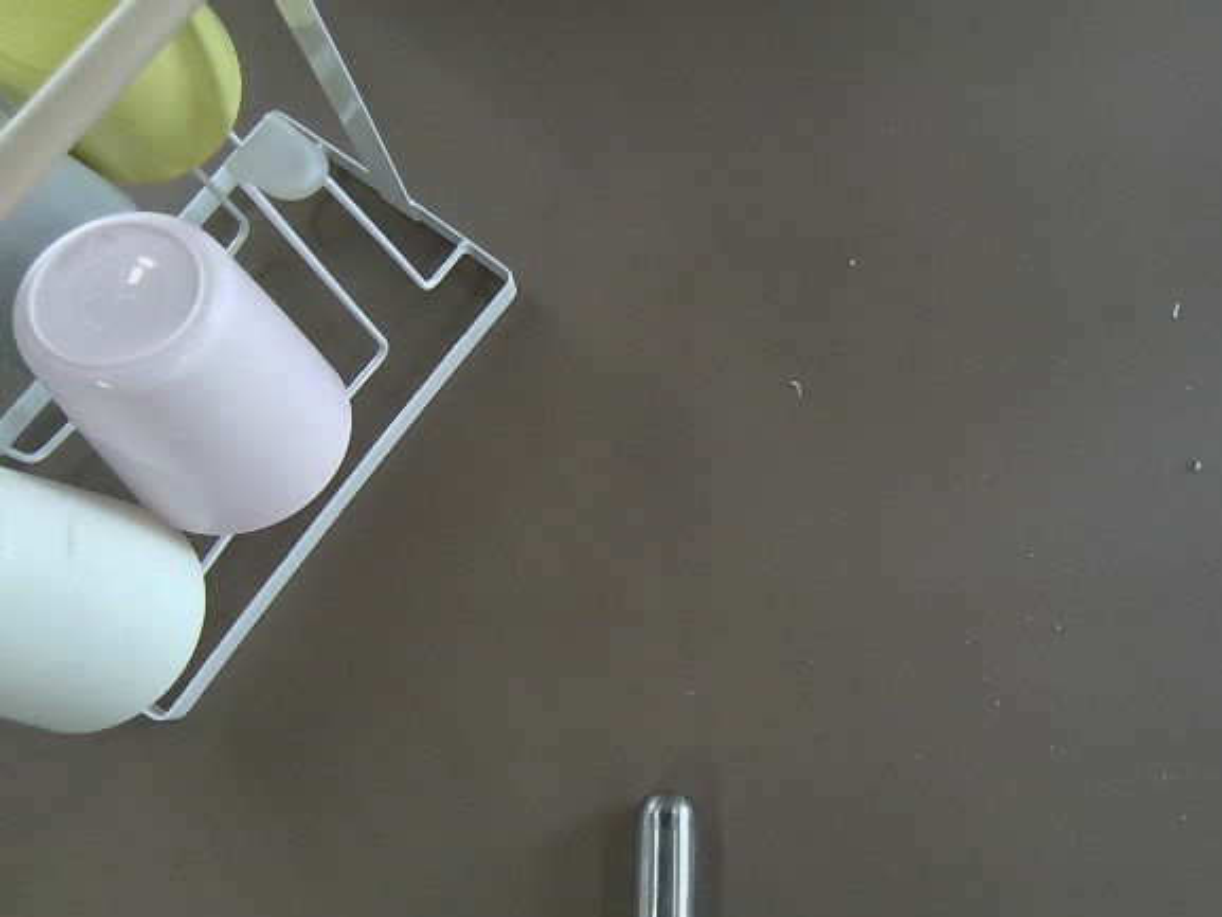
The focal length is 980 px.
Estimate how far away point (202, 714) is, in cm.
39.6
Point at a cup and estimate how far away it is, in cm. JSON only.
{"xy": [181, 371], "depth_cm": 25.9}
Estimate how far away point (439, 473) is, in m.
0.417
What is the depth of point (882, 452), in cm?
42.6
